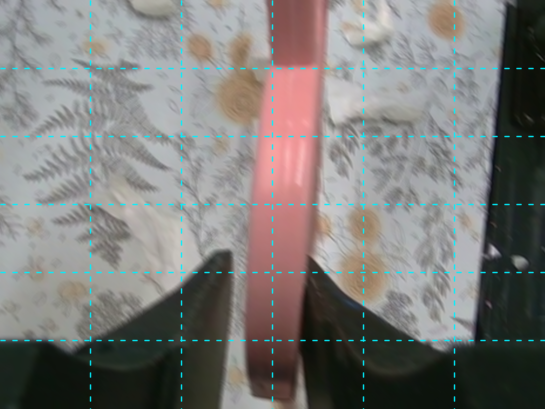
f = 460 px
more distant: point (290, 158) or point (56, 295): point (56, 295)
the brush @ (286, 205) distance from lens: 10.1 cm
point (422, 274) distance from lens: 38.6 cm
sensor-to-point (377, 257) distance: 37.9 cm
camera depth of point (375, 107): 37.7 cm
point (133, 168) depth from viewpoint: 34.1 cm
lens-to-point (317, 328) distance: 9.2 cm
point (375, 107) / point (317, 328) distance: 31.3 cm
